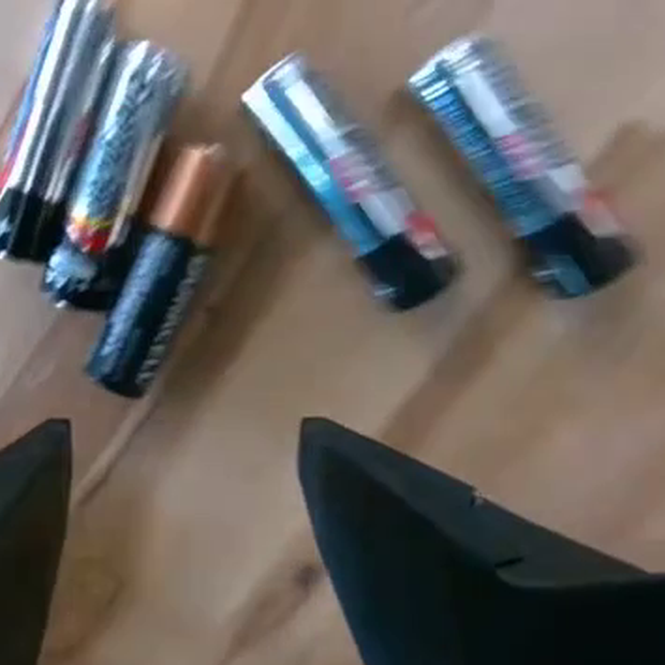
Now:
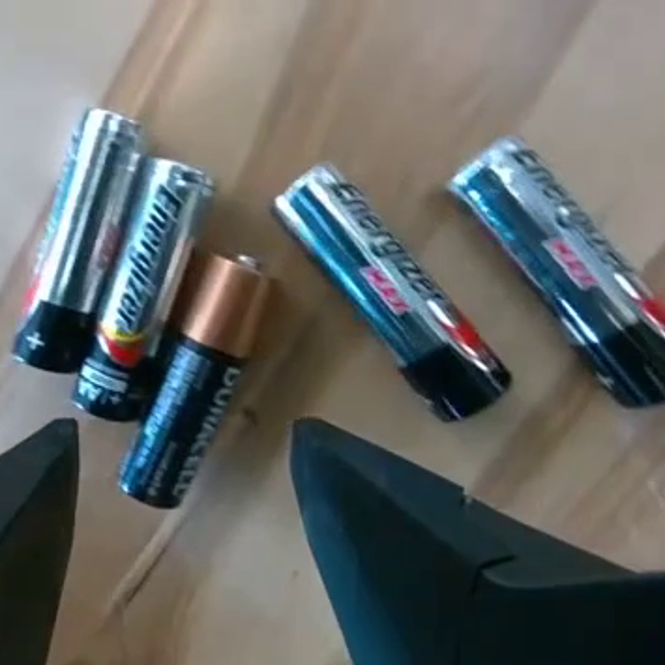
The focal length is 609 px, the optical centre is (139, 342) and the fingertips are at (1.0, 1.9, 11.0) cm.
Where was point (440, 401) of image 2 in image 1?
[390, 291]
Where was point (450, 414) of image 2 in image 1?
[399, 305]
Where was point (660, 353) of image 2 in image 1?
[593, 244]
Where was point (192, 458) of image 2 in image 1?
[156, 346]
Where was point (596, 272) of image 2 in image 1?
[541, 166]
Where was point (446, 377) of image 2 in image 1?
[398, 265]
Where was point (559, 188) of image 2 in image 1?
[514, 81]
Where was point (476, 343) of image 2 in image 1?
[427, 233]
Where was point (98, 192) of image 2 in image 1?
[72, 77]
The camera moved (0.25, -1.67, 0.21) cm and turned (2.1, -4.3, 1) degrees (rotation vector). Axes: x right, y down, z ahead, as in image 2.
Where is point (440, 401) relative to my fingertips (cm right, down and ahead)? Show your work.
Match in image 1: (390, 291)
Lens distortion: small
Without the rotation = (390, 291) rotated by (-2.1, 4.3, -1) degrees = (444, 307)
Shift in y = 307 − 401 = -94 px
Pixels from centre = 307 − 342 = -35 px
Depth = (focal length × move down − pixels from centre × move ahead) / shift = (609 × (-1.67) − (-35) × 0.21) / (-94) = (-1017.03 − (-7.35)) / (-94) = -1009.68 / (-94) = 10.7 cm
Right of the camera = (x − centre x) × depth / focal length = (440 − 139) × 10.7 / 609 = 5.3 cm
Down from the camera = (y − centre y) × depth / focal length = (401 − 342) × 10.7 / 609 = 1.0 cm
Offset = (right, down, depth) − fingertips = (5.3, 1.0, 10.7) − (1.0, 1.9, 11.0) = (4.3, -0.9, -0.3) cm
If I closed now, would that point be between the fingertips? maybe
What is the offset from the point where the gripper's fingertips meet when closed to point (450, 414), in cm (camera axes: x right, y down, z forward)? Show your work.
Match in image 1: (399, 305)
Lens distortion: small
Without the rotation = (399, 305) rotated by (-2.1, 4.3, -1) degrees = (454, 321)
Shift in y = 321 − 414 = -93 px
Pixels from centre = 321 − 342 = -21 px
Depth = (focal length × move down − pixels from centre × move ahead) / shift = (609 × (-1.67) − (-21) × 0.21) / (-93) = (-1017.03 − (-4.41)) / (-93) = -1012.62 / (-93) = 10.9 cm
Right of the camera = (x − centre x) × depth / focal length = (450 − 139) × 10.9 / 609 = 5.6 cm
Down from the camera = (y − centre y) × depth / focal length = (414 − 342) × 10.9 / 609 = 1.3 cm
Offset = (right, down, depth) − fingertips = (5.6, 1.3, 10.9) − (1.0, 1.9, 11.0) = (4.6, -0.6, -0.1) cm
If I closed now, would that point be between the fingertips? maybe
